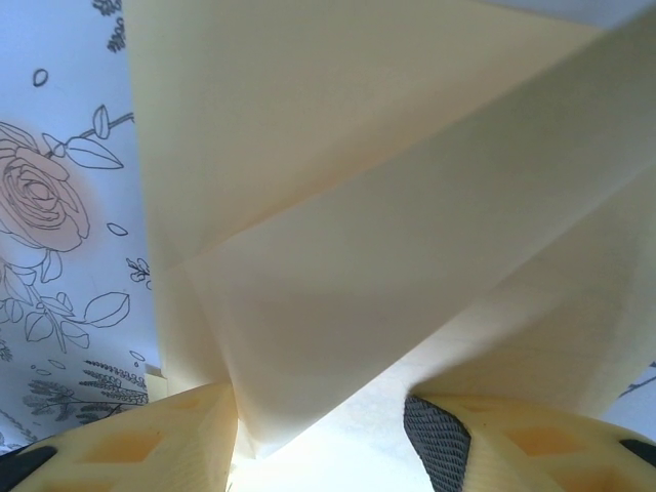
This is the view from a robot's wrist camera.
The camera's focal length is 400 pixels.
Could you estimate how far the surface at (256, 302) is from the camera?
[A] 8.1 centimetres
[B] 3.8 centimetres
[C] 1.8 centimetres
[A] 8.1 centimetres
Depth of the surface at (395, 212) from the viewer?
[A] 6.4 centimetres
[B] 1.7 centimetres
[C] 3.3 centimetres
[A] 6.4 centimetres
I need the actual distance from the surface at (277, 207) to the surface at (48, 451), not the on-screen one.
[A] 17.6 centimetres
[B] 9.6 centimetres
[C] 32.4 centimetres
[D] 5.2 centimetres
[D] 5.2 centimetres
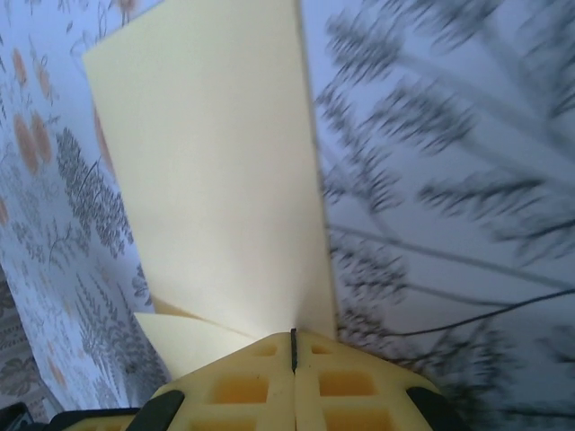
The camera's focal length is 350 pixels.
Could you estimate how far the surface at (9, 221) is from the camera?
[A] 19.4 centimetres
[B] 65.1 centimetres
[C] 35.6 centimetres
[C] 35.6 centimetres
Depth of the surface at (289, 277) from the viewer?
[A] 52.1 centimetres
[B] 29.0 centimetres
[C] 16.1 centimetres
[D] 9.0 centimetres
[D] 9.0 centimetres
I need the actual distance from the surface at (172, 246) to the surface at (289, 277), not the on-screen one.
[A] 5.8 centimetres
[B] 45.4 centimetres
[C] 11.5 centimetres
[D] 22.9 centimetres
[A] 5.8 centimetres
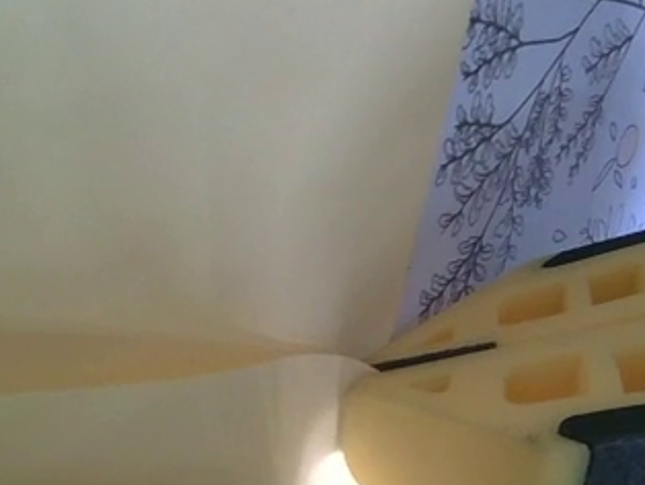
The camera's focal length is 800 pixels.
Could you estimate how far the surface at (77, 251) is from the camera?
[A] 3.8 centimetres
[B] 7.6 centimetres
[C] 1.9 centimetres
[B] 7.6 centimetres
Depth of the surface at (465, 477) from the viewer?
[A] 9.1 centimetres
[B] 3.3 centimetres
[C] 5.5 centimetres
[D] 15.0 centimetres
[A] 9.1 centimetres
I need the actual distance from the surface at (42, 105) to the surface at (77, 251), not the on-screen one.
1.4 centimetres
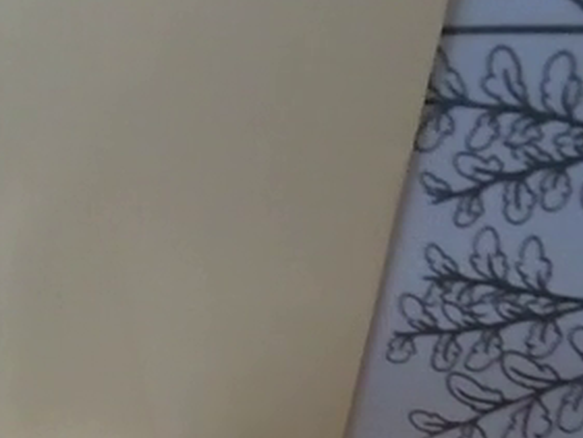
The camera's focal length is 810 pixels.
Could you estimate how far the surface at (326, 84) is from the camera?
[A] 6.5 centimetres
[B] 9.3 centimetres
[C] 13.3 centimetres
[A] 6.5 centimetres
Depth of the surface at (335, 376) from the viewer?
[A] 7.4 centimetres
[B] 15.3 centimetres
[A] 7.4 centimetres
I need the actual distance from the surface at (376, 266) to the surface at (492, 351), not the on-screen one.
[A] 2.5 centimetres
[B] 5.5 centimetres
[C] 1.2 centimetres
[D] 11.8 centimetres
[C] 1.2 centimetres
